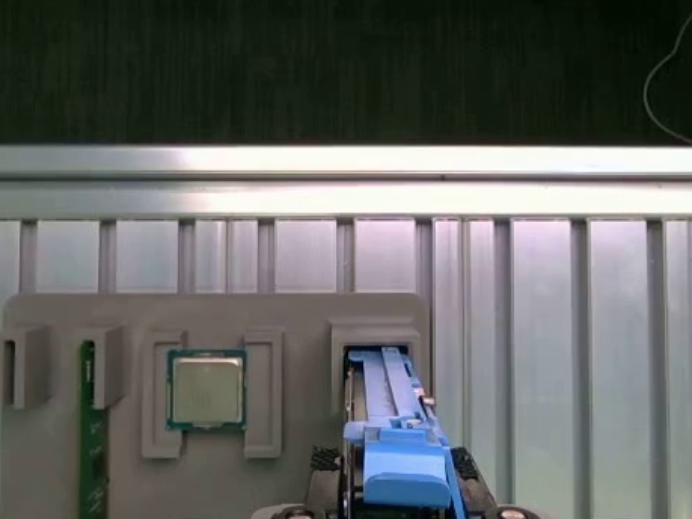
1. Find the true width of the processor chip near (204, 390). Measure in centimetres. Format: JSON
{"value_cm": 3.6}
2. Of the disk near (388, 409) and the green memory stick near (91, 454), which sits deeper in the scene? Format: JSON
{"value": "green memory stick"}
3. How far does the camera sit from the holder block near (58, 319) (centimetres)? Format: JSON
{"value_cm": 28.5}
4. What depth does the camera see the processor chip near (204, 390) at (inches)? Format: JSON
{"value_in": 10.8}
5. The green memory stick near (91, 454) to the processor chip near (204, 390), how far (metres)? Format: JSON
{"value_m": 0.057}
